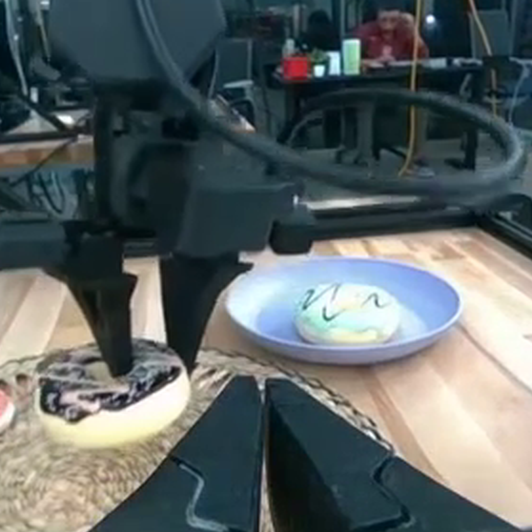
[request] What's the depth of the white-green donut at [349, 315] in this frame? Tell me briefly.
[reply] 481 mm or so.
[request] Tell me how wide the white-green donut at [349, 315] is. Tell me briefly.
[reply] Somewhere near 80 mm.
[request] Now determine: the lavender plate at [267, 290] or the brown-iced sprinkled donut at [98, 412], which is farther from the camera? Tell me briefly.
[reply] The lavender plate.
